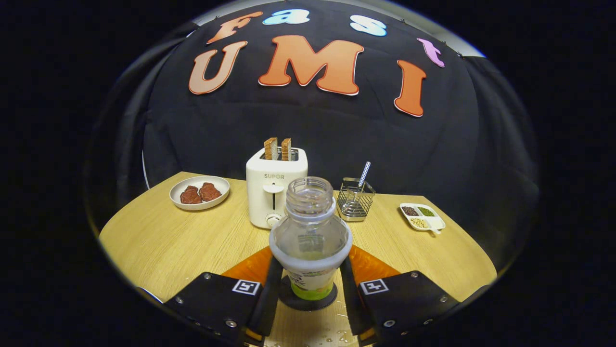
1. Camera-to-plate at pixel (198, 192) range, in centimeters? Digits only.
35.7
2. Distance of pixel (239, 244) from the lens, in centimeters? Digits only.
23.6
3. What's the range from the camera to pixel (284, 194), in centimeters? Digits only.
26.5
